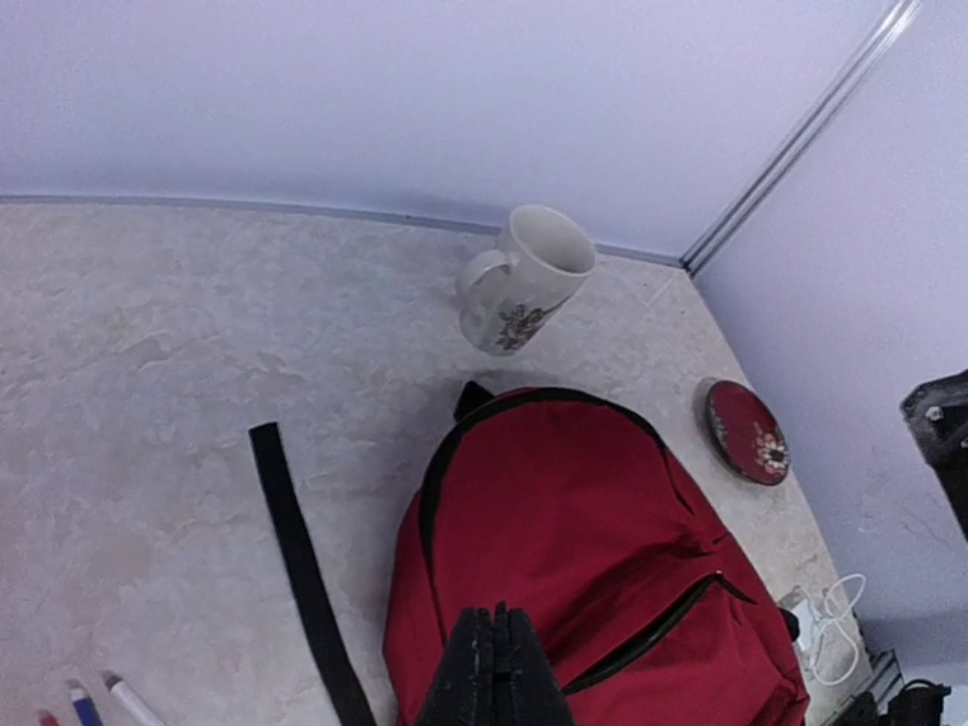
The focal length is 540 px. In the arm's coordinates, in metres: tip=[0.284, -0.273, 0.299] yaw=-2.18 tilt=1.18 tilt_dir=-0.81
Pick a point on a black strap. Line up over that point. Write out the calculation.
Black strap: pixel (321, 628)
Where the gripper would land: (304, 690)
Offset right in the picture ≈ 0.008 m
Offset up in the picture ≈ 0.047 m
Picture right, in the arm's axes = (cos(yaw), sin(yaw)) = (cos(-2.18), sin(-2.18)) = (-0.572, -0.820)
Picture up, in the arm's axes = (-sin(yaw), cos(yaw)) = (0.820, -0.572)
Move = offset right · picture right + offset up · picture up = 0.008 · (-0.572, -0.820) + 0.047 · (0.820, -0.572) = (0.034, -0.033) m
New position = tip + move = (0.284, -0.273) + (0.034, -0.033) = (0.318, -0.306) m
Distance to move = √(0.034² + (-0.033)²) = 0.047 m
Lined up to begin with (within 0.02 m)? 0.047 ≥ 0.02, so no
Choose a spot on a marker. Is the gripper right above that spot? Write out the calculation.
Marker: pixel (118, 688)
Where the gripper would land: (304, 690)
Offset right in the picture ≈ -0.124 m
Offset up in the picture ≈ -0.027 m
Picture right, in the arm's axes = (cos(yaw), sin(yaw)) = (cos(-2.18), sin(-2.18)) = (-0.572, -0.820)
Picture up, in the arm's axes = (-sin(yaw), cos(yaw)) = (0.820, -0.572)
Move = offset right · picture right + offset up · picture up = -0.124 · (-0.572, -0.820) + (-0.027) · (0.820, -0.572) = (0.049, 0.117) m
New position = tip + move = (0.284, -0.273) + (0.049, 0.117) = (0.333, -0.156) m
Distance to move = √(0.049² + 0.117²) = 0.127 m
Lined up (within 0.02 m)? 0.127 ≥ 0.02, so no
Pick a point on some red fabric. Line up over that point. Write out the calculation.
Red fabric: pixel (572, 521)
Where the gripper would land: (304, 690)
Offset right in the picture ≈ 0.192 m
Offset up in the picture ≈ 0.145 m
Picture right, in the arm's axes = (cos(yaw), sin(yaw)) = (cos(-2.18), sin(-2.18)) = (-0.572, -0.820)
Picture up, in the arm's axes = (-sin(yaw), cos(yaw)) = (0.820, -0.572)
Move = offset right · picture right + offset up · picture up = 0.192 · (-0.572, -0.820) + 0.145 · (0.820, -0.572) = (0.009, -0.240) m
New position = tip + move = (0.284, -0.273) + (0.009, -0.240) = (0.293, -0.513) m
Distance to move = √(0.009² + (-0.240)²) = 0.240 m
Lined up to begin with (within 0.02 m)? 0.240 ≥ 0.02, so no
